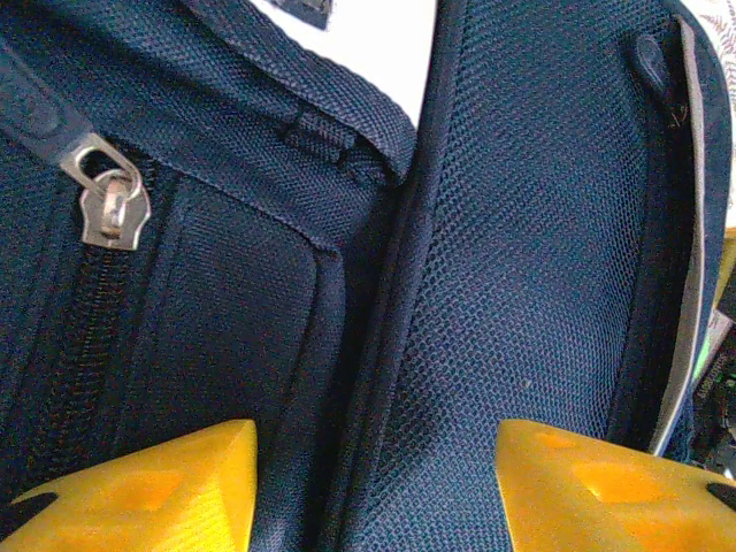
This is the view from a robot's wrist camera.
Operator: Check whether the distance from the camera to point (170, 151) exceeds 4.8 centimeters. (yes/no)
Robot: Yes.
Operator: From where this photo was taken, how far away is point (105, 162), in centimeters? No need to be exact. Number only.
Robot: 8
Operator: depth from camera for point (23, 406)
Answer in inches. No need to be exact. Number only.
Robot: 3
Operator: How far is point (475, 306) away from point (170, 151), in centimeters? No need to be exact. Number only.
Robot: 7
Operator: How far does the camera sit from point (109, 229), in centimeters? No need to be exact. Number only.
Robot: 8
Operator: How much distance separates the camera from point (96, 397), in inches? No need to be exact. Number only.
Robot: 3
